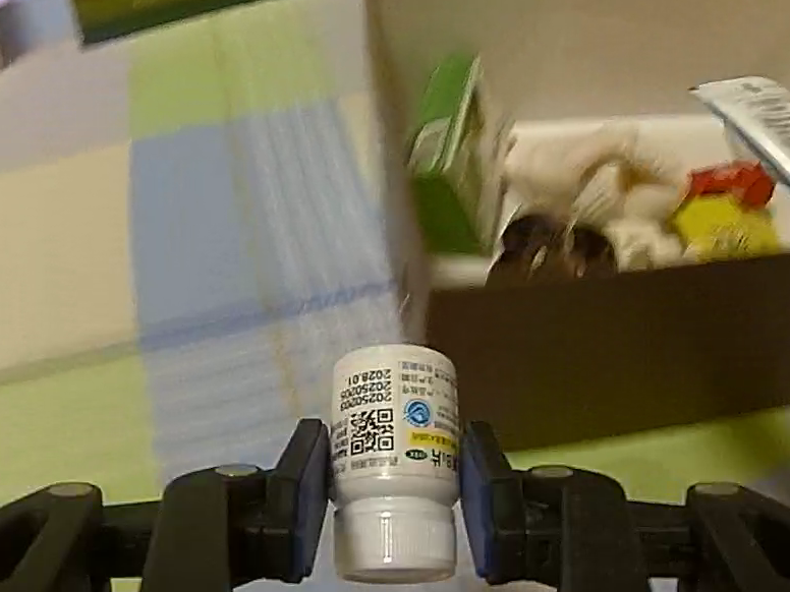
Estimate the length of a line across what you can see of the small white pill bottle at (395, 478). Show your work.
Physical size ≈ 4.8 cm
Opposite edges: (395, 344), (395, 583)
Size in pixels = 583 - 344 = 239 px
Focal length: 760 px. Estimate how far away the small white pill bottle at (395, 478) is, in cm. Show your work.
Distance from the camera = focal length × physical size / size in pixels = 760 × 4.8 / 239 = 15.3 cm
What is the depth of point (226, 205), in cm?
45.0
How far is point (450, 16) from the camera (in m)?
0.440
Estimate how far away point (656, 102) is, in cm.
50.2
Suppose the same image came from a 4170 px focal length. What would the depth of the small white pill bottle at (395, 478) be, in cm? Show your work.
Distance from the camera = focal length × physical size / size in pixels = 4170 × 4.8 / 239 = 83.7 cm
